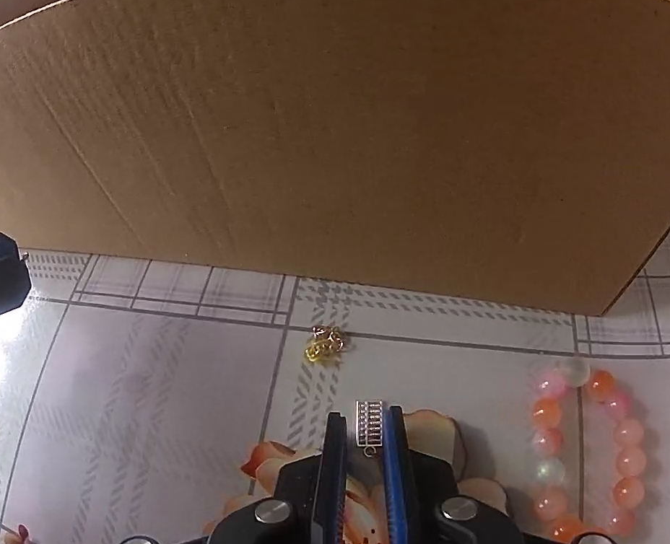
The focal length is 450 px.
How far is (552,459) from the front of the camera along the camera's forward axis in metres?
0.107

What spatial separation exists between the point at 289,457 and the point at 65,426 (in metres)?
0.087

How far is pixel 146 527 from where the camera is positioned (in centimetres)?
11.3

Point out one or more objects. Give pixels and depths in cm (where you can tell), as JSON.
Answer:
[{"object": "small silver charm", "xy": [370, 428]}, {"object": "small gold charm", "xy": [325, 343], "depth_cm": 14.3}, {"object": "open cardboard box", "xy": [329, 130], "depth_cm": 9.8}]

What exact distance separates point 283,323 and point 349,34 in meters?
0.100

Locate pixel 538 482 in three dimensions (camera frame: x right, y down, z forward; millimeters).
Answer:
(58, 59, 107)

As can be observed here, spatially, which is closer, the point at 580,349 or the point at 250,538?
the point at 250,538

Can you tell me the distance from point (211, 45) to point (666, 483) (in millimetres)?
170

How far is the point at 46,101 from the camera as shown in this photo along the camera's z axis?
10.0 centimetres

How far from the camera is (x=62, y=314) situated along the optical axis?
0.536ft

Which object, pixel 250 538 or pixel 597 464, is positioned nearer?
pixel 250 538

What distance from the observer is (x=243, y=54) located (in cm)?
8.3

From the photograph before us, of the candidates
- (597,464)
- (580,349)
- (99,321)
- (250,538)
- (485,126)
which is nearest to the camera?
(250,538)

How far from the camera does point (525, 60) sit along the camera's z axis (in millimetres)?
71

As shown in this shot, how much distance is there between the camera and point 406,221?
0.121 m

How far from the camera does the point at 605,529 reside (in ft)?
0.309

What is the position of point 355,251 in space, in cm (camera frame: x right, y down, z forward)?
(0.6, -0.6, 13.9)

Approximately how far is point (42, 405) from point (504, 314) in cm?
17.7
